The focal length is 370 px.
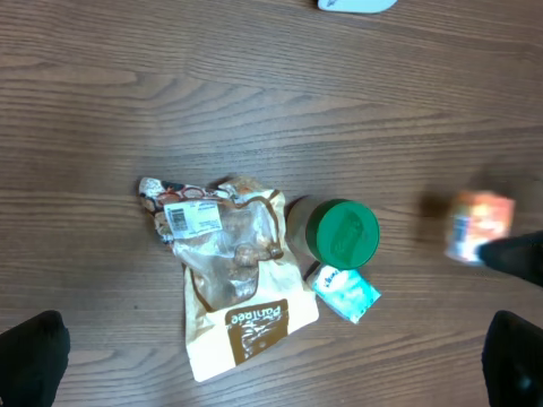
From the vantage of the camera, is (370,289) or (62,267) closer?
(62,267)

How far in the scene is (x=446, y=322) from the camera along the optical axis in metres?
0.492

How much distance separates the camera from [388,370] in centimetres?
47.3

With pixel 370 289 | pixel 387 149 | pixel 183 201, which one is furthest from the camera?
pixel 387 149

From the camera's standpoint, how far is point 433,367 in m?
0.493

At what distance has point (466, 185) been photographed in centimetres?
48.3

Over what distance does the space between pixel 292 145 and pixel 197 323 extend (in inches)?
8.51

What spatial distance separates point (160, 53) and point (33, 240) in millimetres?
222

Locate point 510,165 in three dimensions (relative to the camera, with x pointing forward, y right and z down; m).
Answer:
(0.501, 0.318, -0.050)

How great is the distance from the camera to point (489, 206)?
0.408 meters

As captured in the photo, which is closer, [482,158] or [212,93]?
[212,93]

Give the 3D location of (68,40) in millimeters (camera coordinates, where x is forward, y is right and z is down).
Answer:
(338, -193, -155)

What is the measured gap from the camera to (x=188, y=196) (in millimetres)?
341

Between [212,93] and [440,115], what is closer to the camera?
[212,93]

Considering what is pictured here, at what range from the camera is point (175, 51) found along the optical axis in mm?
367

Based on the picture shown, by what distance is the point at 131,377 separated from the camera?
0.382 metres

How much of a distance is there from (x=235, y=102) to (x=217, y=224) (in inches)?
5.27

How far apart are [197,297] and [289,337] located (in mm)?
125

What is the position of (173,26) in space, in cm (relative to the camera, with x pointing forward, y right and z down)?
(36.4, -9.9, -17.8)

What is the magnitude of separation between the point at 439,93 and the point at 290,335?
1.132 feet

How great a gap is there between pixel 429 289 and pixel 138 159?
38.8 centimetres

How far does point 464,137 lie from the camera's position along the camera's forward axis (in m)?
0.476

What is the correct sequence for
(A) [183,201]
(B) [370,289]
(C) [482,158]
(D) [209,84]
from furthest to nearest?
(C) [482,158] → (B) [370,289] → (D) [209,84] → (A) [183,201]
